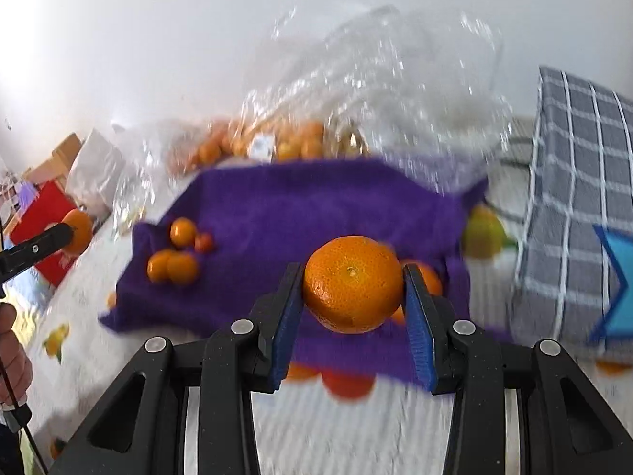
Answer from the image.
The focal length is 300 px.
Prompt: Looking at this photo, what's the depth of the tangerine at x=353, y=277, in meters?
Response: 0.103 meters

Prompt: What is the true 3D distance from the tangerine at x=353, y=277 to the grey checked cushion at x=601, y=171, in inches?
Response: 10.7 inches

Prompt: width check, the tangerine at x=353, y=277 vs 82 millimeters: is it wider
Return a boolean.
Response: false

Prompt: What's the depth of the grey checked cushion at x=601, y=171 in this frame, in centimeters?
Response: 21.3 centimeters

